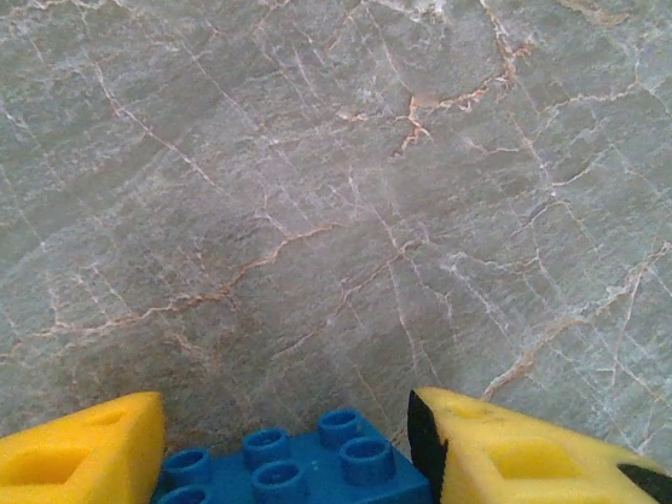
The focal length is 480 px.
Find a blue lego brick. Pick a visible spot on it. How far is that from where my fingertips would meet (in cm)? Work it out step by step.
Where the fingertips would meet: at (293, 412), depth ≈ 9.4 cm
Blue lego brick: at (337, 474), depth ≈ 8.0 cm
Forward = object depth − fingertip depth = 8.0 − 9.4 = -1.4 cm
Right of the fingertips ≈ 0.7 cm
Down from the fingertips ≈ 0.5 cm
Total distance = √(forward² + right² + down²) = √((-1.4)² + 0.7² + 0.5²) = 1.6 cm
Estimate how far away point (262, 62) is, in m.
0.110
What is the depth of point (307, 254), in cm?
11.0
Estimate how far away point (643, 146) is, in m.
0.129
